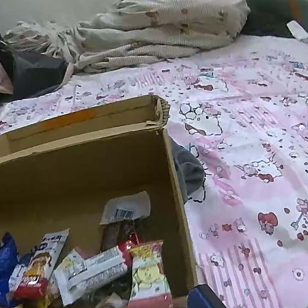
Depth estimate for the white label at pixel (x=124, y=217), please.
325 mm.
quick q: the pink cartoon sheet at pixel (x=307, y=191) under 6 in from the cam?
nope
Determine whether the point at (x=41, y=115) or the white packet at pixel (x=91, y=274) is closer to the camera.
I'd say the white packet at pixel (x=91, y=274).
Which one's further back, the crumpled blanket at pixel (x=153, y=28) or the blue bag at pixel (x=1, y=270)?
The crumpled blanket sits farther back.
